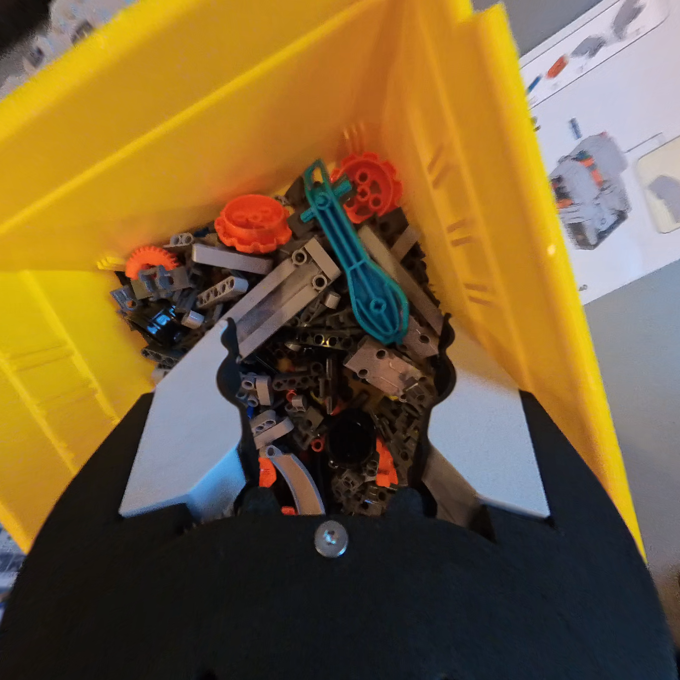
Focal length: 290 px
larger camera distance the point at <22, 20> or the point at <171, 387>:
The point at <22, 20>.
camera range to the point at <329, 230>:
13.4 cm.
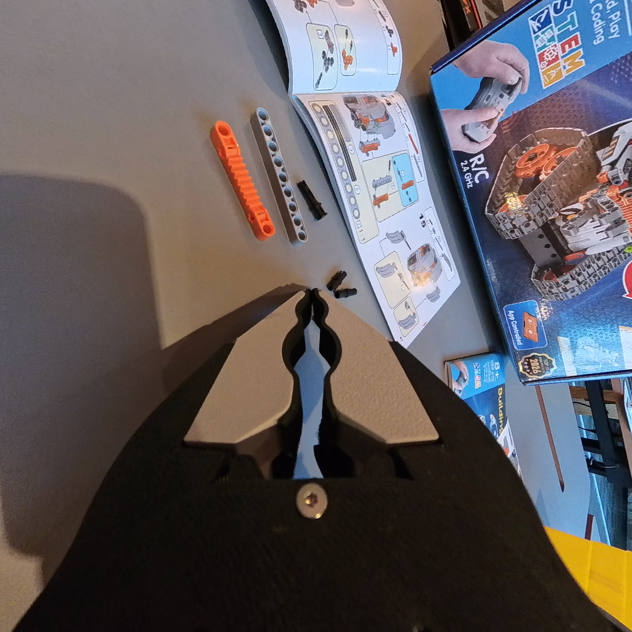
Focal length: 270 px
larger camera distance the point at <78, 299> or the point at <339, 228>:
The point at <339, 228>.
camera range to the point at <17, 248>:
8.6 cm.
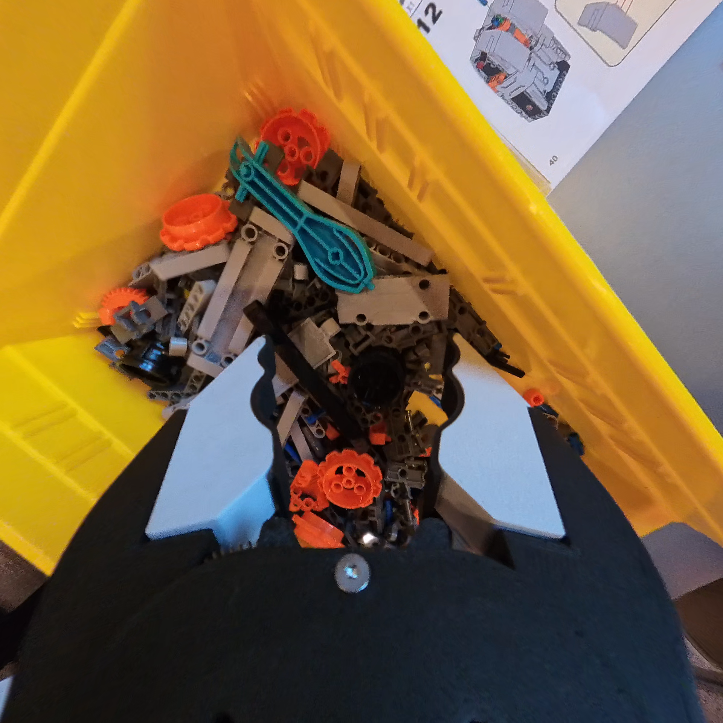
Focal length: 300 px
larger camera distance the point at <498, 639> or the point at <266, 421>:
The point at <266, 421>.
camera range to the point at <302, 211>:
13.4 cm.
